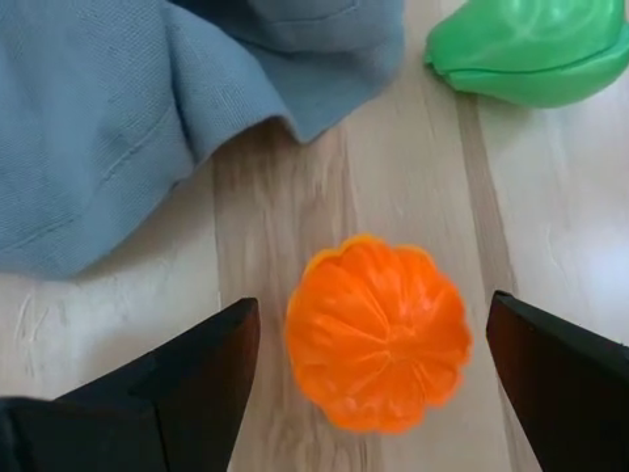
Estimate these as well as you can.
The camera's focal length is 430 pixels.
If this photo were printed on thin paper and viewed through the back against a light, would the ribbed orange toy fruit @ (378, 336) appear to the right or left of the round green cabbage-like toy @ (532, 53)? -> right
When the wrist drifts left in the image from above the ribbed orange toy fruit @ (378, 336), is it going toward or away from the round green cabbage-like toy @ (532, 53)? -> away from
